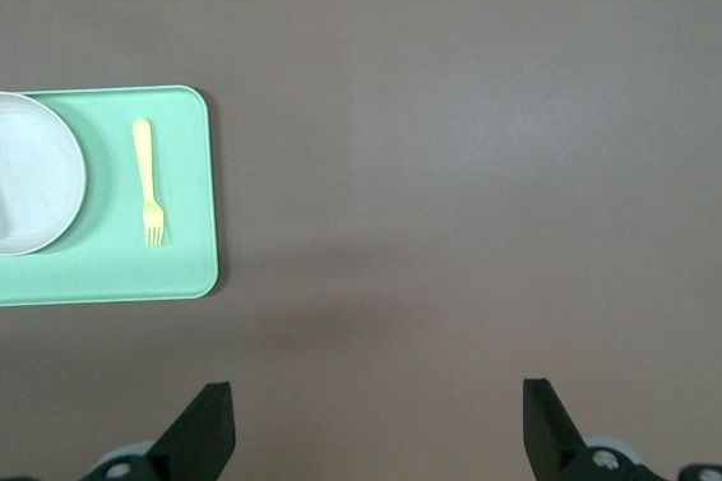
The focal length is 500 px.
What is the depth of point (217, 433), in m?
0.137
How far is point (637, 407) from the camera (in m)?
0.629
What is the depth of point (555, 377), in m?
0.628
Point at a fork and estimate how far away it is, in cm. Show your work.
Pixel: (143, 137)
Edge pixels: (142, 118), (156, 245)
Size in pixels = sqrt((156 - 142)^2 + (245 - 118)^2) = 128 px
Actual size ≈ 15.9 cm
Depth = focal length * actual size / size in pixels = 500 * 15.9 / 128 = 62.1 cm
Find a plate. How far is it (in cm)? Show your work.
Pixel: (41, 155)
Edge pixels: (43, 106), (43, 246)
Size in pixels = 246 - 106 = 140 px
Actual size ≈ 17.2 cm
Depth = focal length * actual size / size in pixels = 500 * 17.2 / 140 = 61.4 cm
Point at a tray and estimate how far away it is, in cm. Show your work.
Pixel: (100, 263)
Edge pixels: (101, 90), (109, 300)
Size in pixels = sqrt((109 - 101)^2 + (300 - 90)^2) = 210 px
Actual size ≈ 26.5 cm
Depth = focal length * actual size / size in pixels = 500 * 26.5 / 210 = 63.1 cm
